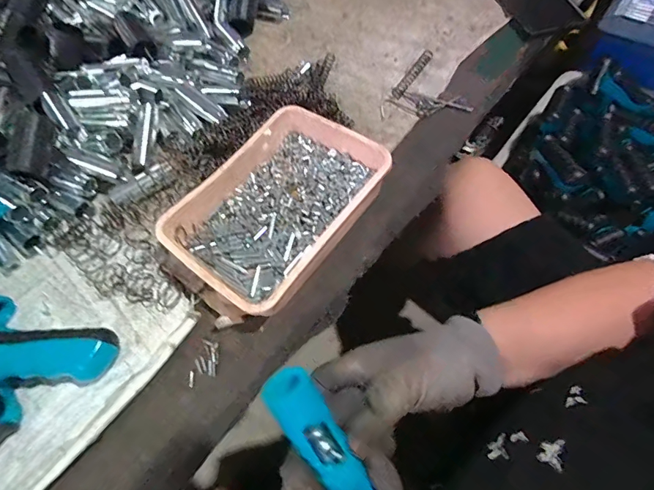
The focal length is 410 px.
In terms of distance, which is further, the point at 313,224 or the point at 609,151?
the point at 609,151

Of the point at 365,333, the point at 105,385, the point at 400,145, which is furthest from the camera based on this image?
the point at 365,333

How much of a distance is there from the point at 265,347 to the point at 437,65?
384 mm

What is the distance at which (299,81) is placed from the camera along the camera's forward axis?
48.4cm

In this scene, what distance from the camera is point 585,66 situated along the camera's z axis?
0.80 m

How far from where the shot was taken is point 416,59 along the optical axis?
1.636ft

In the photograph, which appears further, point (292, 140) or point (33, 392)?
point (292, 140)

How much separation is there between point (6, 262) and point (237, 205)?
0.791 ft

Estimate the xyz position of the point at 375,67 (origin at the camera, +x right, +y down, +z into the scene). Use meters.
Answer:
(0.061, -0.223, 0.510)

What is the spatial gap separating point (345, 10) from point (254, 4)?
0.422ft

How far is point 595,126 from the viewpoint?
689mm

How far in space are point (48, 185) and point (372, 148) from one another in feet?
1.11

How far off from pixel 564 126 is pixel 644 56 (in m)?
0.25

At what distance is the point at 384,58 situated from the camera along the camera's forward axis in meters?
0.52

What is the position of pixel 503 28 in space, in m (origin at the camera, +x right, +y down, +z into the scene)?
(0.224, -0.276, 0.518)

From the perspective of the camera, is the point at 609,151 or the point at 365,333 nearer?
the point at 609,151

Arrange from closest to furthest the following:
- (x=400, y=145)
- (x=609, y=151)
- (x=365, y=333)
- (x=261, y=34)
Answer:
(x=400, y=145) → (x=261, y=34) → (x=609, y=151) → (x=365, y=333)

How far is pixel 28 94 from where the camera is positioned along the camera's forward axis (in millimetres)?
456

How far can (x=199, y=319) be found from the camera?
36.2 centimetres

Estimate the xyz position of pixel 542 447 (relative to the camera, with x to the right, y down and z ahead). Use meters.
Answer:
(0.130, 0.122, 0.248)

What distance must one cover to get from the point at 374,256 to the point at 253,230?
12.1cm

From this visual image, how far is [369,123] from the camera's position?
0.46 meters

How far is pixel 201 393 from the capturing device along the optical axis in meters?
0.33
